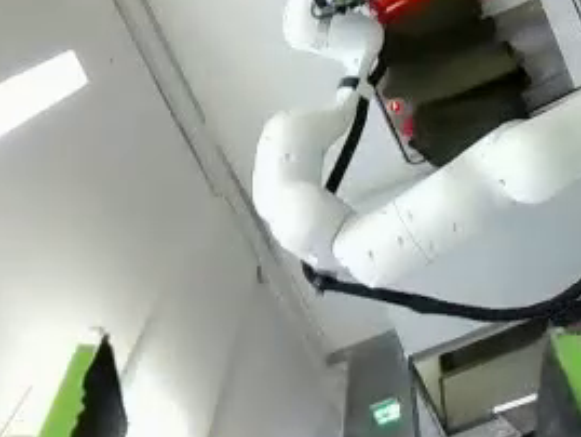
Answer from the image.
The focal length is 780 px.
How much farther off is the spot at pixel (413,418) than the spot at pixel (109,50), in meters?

1.16 m.

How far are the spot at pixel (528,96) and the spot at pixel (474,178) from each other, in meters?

3.66 m.

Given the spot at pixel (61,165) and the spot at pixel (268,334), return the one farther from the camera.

The spot at pixel (268,334).

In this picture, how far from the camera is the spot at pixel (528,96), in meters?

4.45 m.

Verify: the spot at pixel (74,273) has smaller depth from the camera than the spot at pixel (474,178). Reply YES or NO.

NO.

